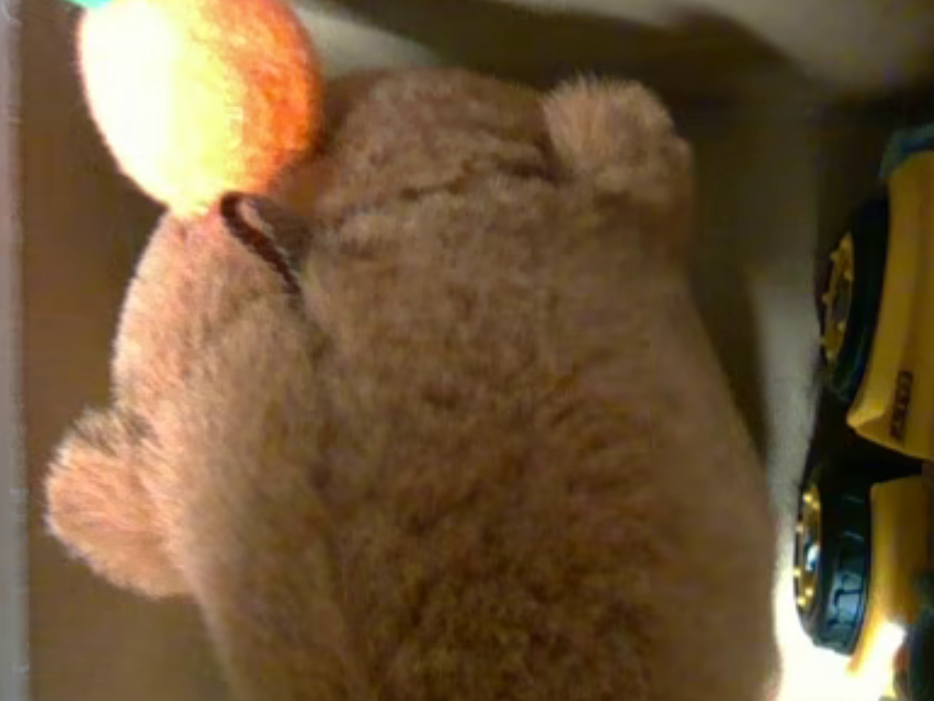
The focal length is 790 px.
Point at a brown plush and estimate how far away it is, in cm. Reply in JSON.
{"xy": [411, 457], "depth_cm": 7.2}
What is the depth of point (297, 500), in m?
0.07
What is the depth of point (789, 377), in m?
0.15
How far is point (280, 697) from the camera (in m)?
0.07
